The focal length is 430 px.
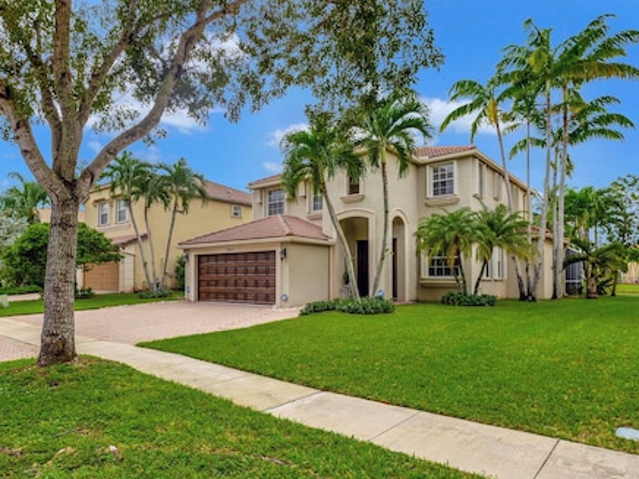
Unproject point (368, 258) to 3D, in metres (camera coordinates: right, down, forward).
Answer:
(2.24, 0.97, 21.23)

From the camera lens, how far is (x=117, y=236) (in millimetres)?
28207

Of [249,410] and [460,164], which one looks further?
[460,164]

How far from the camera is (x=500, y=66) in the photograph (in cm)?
2184

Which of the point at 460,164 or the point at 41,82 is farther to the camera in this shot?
the point at 460,164

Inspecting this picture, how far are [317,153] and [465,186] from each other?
9141 millimetres

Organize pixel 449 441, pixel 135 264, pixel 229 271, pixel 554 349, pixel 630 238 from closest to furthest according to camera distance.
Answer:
1. pixel 449 441
2. pixel 554 349
3. pixel 229 271
4. pixel 135 264
5. pixel 630 238

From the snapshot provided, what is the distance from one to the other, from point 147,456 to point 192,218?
86.9 feet

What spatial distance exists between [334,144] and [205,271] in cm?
1008

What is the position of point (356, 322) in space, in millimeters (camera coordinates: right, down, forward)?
(1052, 2509, 12989)

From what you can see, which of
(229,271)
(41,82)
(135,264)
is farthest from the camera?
(135,264)

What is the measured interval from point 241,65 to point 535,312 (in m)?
13.3

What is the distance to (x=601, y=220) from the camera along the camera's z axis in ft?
118

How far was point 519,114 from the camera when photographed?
76.2 ft

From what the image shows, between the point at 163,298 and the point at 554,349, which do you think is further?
the point at 163,298

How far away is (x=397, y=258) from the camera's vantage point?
837 inches

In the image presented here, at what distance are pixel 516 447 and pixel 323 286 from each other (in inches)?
623

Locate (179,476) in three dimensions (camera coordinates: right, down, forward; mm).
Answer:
(-1131, 1923, 3273)

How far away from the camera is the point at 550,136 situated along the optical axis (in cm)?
2266

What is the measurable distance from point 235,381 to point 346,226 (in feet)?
53.5

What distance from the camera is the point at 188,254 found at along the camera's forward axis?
70.2 feet

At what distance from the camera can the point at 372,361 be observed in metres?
7.90

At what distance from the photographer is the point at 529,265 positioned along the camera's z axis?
23974 mm
